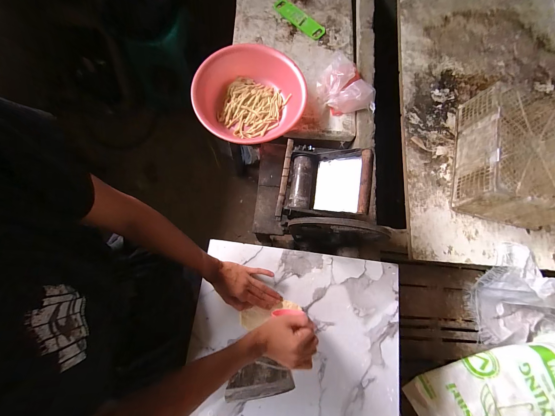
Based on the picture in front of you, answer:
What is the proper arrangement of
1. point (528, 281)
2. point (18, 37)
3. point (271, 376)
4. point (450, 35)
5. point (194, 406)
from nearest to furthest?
point (194, 406) < point (271, 376) < point (528, 281) < point (450, 35) < point (18, 37)

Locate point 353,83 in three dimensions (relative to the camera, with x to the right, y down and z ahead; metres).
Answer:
(0.307, -0.503, 0.977)

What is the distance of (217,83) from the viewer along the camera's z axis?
1026 millimetres

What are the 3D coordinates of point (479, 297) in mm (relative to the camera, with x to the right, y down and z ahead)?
(815, 365, 982)

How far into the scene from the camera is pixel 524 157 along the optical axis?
0.803 meters

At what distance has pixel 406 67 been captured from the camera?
1.059m

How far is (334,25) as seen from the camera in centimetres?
114.0

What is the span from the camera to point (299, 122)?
1.003m

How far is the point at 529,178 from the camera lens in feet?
2.585

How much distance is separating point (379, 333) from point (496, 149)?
710 mm

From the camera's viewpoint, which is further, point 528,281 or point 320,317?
point 528,281

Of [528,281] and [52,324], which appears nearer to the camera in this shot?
[52,324]

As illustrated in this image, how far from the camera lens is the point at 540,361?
0.782 metres

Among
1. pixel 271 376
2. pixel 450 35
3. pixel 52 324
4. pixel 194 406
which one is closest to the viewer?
pixel 52 324

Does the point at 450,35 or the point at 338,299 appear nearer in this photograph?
the point at 338,299

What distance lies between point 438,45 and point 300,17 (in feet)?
2.080

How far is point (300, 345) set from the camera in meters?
0.441

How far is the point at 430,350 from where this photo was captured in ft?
3.126

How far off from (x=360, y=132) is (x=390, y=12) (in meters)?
0.648

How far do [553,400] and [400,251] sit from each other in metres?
0.601

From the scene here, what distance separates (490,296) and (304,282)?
0.861 meters

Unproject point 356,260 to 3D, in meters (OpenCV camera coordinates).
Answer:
(0.206, 0.138, 0.636)

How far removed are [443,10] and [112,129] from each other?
6.453ft
